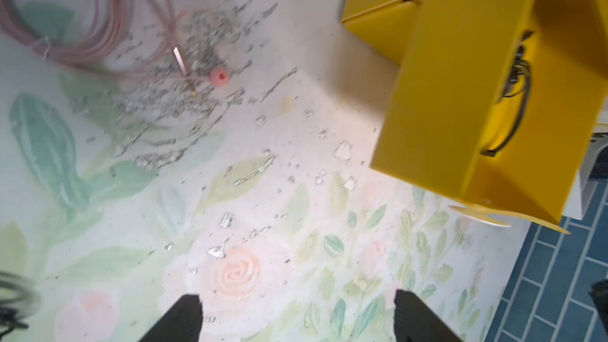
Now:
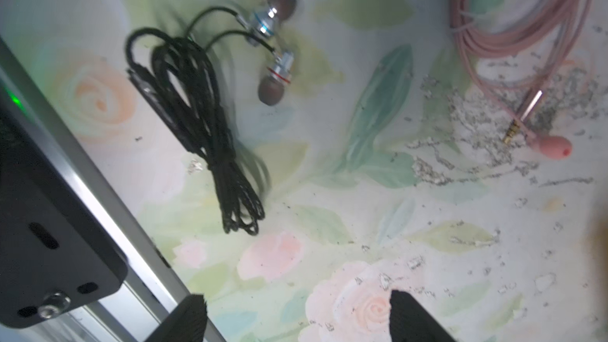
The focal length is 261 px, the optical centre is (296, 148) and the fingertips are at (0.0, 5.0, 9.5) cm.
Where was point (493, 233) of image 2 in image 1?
[264, 154]
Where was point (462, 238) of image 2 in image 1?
[243, 176]
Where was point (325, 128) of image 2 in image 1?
[17, 200]
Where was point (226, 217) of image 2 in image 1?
out of view
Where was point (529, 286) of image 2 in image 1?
[336, 162]
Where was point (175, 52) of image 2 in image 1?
out of view
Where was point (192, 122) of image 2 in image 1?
out of view
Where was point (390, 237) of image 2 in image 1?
[182, 222]
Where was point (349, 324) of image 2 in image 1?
[224, 303]
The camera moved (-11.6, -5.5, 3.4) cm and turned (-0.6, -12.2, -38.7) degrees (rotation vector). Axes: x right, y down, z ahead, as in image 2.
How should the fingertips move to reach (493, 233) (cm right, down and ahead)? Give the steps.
Same point in image 1: (264, 154)
Lens distortion: small
With the camera's turn undone = (264, 154) rotated by (0.6, 12.2, 38.7) degrees = (320, 148)
Parallax in x = 320 − 493 = -173 px
Pixels from centre = 320 − 296 = 24 px
Depth = (focal length × move right − pixels from centre × move ahead) / parallax = (261 × (-11.6) − 24 × 3.4) / (-173) = (-3027.6 − 81.6) / (-173) = -3109.2 / (-173) = 18.0 cm
Right of the camera ≈ 13.6 cm
Down from the camera ≈ 5.5 cm
Offset = (right, down, depth) − fingertips = (13.6, 5.5, 18.0) − (0.0, 5.0, 9.5) = (13.6, 0.5, 8.5) cm
If I closed now, would that point be between the fingertips? no
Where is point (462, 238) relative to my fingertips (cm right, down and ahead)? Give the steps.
Same point in image 1: (243, 176)
Lens distortion: small
With the camera's turn undone = (243, 176) rotated by (0.6, 12.2, 38.7) degrees = (290, 152)
Parallax in x = 290 − 462 = -172 px
Pixels from centre = 290 − 296 = -6 px
Depth = (focal length × move right − pixels from centre × move ahead) / parallax = (261 × (-11.6) − (-6) × 3.4) / (-172) = (-3027.6 − (-20.4)) / (-172) = -3007.2 / (-172) = 17.5 cm
Right of the camera ≈ 11.2 cm
Down from the camera ≈ 5.6 cm
Offset = (right, down, depth) − fingertips = (11.2, 5.6, 17.5) − (0.0, 5.0, 9.5) = (11.2, 0.6, 8.0) cm
If I closed now, would that point be between the fingertips? no
